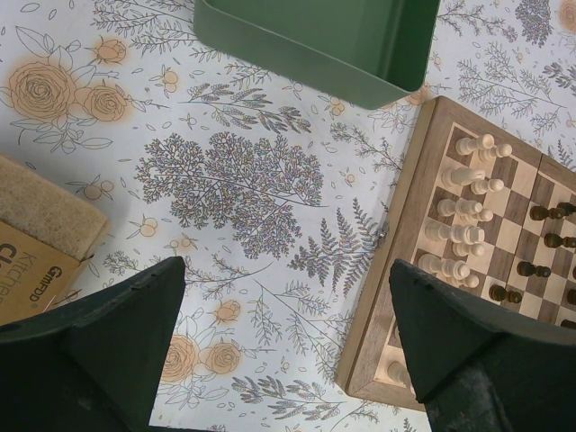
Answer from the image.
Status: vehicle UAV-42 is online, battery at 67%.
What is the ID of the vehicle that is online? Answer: UAV-42
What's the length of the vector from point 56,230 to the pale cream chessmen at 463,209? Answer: My estimate is 0.312 m.
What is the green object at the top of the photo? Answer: It is a green open container, like a bin or tray.
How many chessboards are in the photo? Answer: There is one chessboard.
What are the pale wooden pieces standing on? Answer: The chessboard.
